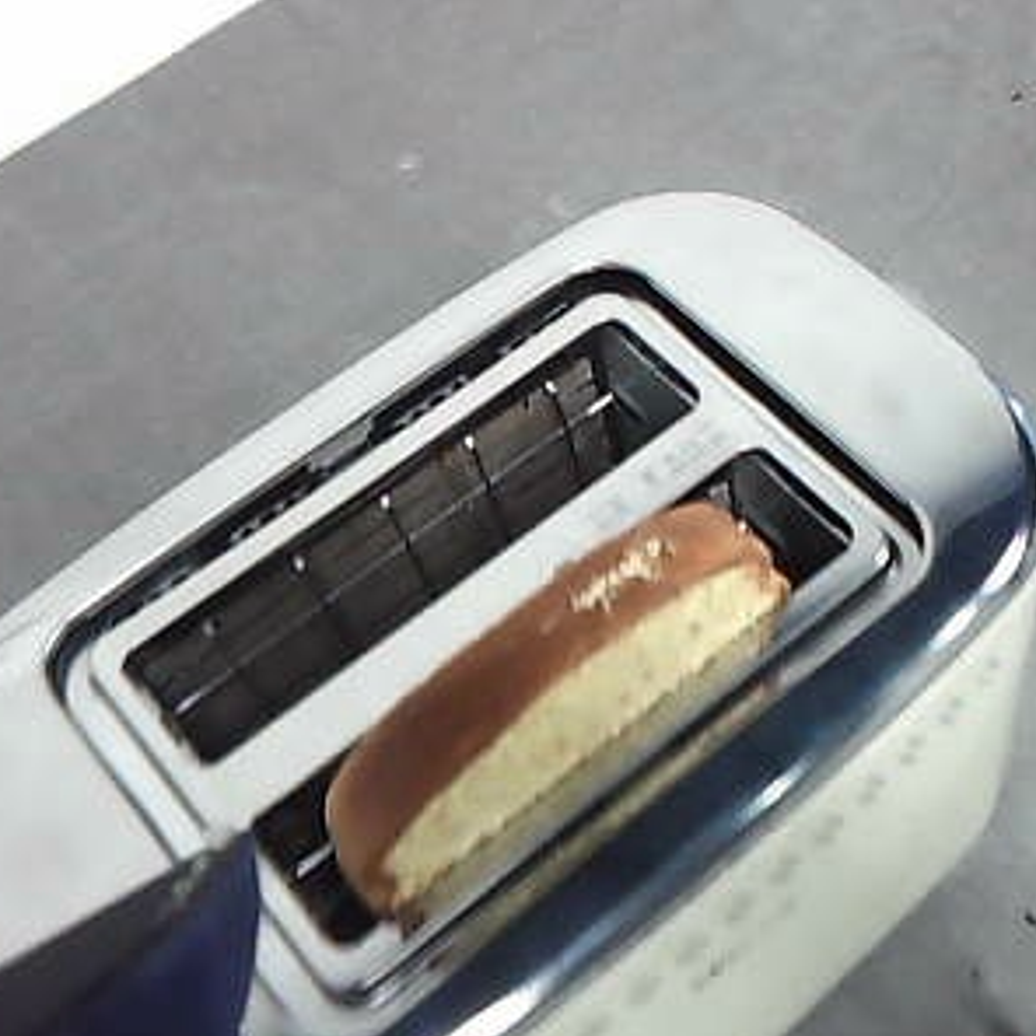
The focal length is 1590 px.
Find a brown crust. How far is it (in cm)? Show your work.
Location: (610, 589)
Edges: (338, 852), (737, 522)
Span in the image = √((737 - 338)² + (852 - 522)²) = 518 px
True span ≈ 9.7 cm
Distance = focal length · true span / span in the image = 1590 · 9.7 / 518 = 29.8 cm
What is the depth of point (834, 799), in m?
0.340
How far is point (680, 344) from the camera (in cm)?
38.6
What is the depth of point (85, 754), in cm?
34.1
